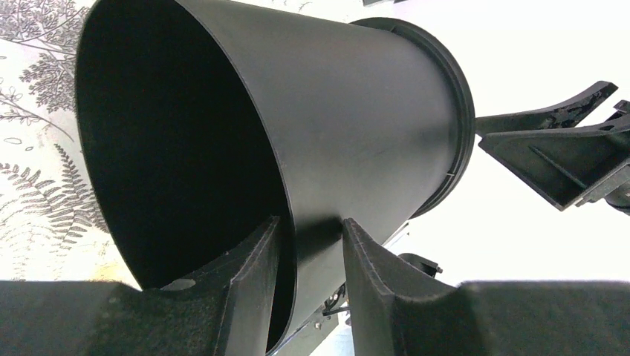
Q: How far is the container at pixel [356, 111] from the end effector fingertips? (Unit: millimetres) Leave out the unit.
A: 58
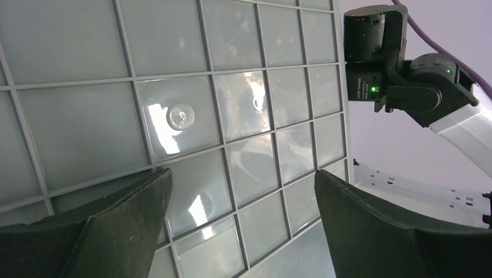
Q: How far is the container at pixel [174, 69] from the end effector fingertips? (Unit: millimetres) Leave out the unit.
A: 84
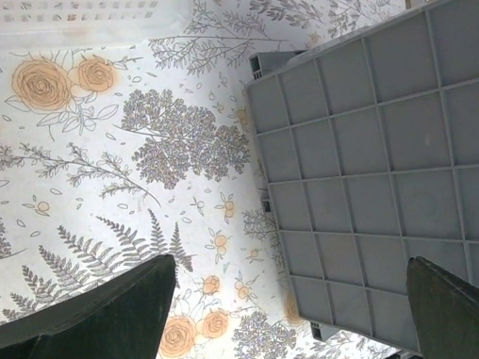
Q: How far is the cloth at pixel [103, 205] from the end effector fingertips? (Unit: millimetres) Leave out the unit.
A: 245
